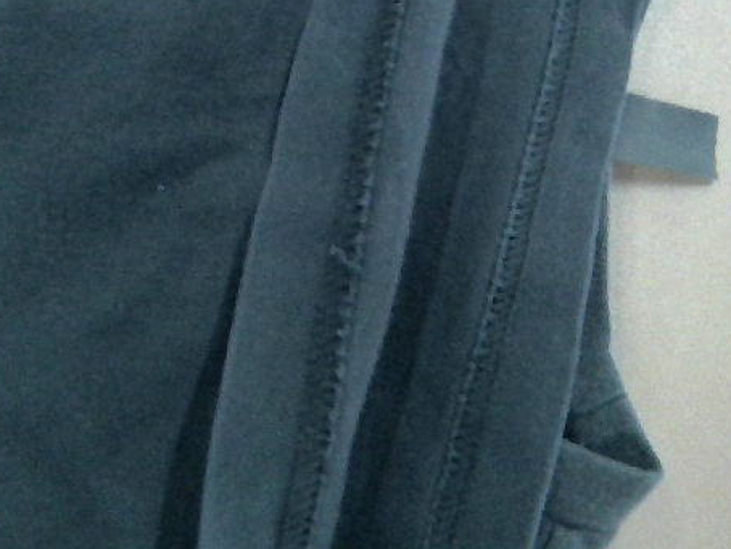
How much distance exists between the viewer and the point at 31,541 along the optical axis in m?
0.140

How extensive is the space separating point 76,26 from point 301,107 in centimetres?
4.7

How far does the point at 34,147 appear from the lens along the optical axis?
141 millimetres

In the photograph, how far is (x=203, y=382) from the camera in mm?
147

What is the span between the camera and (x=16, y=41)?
140 millimetres

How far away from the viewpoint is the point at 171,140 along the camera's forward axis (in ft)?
0.478

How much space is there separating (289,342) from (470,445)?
0.043m

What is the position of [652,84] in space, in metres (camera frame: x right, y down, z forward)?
(0.068, -0.045, 0.177)

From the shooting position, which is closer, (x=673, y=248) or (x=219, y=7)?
(x=219, y=7)

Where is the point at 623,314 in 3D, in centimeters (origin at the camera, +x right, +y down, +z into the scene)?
(5.9, 0.9, 17.4)

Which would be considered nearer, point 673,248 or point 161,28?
point 161,28

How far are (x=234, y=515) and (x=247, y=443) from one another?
14 mm

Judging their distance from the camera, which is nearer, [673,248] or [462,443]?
[462,443]

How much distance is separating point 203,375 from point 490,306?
60 mm

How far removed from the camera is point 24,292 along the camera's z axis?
0.140m

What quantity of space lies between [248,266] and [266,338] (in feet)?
0.048

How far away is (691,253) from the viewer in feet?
0.581

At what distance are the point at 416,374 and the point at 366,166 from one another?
44 mm

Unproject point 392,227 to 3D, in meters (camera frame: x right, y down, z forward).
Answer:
(0.005, -0.010, 0.152)

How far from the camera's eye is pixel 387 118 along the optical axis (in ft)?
0.505

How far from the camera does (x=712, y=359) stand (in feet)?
0.582
